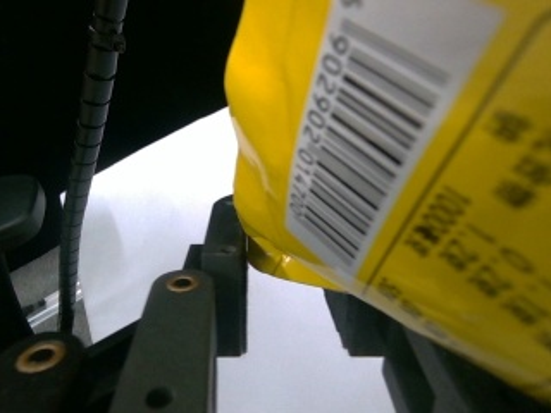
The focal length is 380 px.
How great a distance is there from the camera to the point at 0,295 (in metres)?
0.301

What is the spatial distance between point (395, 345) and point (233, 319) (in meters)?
0.035

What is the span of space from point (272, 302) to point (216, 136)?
0.724 feet

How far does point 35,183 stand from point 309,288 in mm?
237

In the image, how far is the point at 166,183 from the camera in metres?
0.370

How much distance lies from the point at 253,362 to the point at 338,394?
52 millimetres

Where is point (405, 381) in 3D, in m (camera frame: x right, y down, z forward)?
(0.026, 0.035, 0.076)

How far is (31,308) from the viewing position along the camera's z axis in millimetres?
1182

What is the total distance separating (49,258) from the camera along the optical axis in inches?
47.67

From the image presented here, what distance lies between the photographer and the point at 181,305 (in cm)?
6.8

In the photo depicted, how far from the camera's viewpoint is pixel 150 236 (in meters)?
0.320

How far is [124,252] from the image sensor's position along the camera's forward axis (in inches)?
12.36

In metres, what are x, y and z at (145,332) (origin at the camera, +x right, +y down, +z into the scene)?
(-0.022, 0.021, 0.061)

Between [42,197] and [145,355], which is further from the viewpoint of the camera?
[42,197]

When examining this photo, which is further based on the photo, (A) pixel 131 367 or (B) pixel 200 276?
(B) pixel 200 276

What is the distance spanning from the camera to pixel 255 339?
0.762 feet

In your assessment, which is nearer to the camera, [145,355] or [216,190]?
[145,355]
